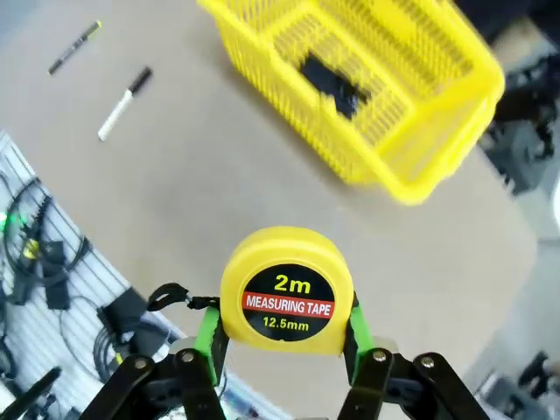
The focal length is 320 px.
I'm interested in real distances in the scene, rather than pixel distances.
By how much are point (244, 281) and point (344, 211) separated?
1.280 feet

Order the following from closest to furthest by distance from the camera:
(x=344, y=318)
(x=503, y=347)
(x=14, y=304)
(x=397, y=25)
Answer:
(x=344, y=318)
(x=397, y=25)
(x=14, y=304)
(x=503, y=347)

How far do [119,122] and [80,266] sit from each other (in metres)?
0.324

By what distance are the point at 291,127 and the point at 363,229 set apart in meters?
0.196

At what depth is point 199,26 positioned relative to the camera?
0.463 m

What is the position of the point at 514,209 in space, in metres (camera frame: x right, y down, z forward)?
(0.489, -0.016, 0.539)

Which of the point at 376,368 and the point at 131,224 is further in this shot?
the point at 131,224

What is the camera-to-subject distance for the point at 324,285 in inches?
4.69

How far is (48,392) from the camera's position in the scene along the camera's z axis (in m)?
0.532

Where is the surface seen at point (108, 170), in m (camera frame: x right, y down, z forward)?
(-0.268, -0.074, 0.446)

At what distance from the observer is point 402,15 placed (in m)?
0.374

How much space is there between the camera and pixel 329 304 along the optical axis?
12.1 cm

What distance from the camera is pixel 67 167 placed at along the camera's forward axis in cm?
43.6

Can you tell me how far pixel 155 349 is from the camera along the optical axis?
57.4cm

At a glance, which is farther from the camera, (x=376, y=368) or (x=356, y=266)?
(x=356, y=266)

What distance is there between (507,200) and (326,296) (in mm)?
614

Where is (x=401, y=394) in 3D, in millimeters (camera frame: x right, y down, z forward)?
(41, 59, 90)

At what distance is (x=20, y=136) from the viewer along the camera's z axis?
423 millimetres

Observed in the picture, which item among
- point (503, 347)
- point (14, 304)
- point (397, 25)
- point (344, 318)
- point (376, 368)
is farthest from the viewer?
point (503, 347)

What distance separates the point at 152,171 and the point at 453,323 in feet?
1.935

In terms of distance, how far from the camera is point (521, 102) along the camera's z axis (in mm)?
1348

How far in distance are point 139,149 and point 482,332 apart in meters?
0.720
